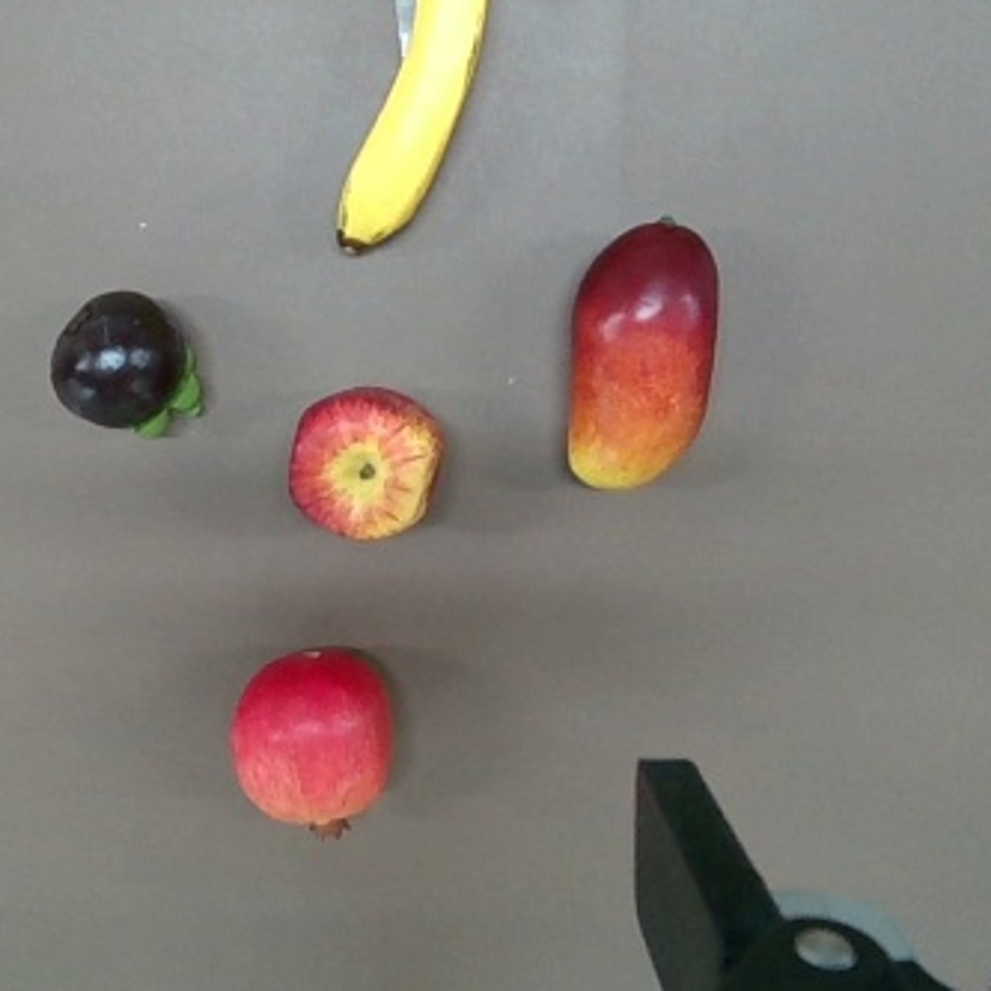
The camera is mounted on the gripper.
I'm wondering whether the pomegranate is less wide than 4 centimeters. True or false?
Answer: false
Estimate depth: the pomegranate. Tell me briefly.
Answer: It's roughly 51.0 centimeters from the lens.
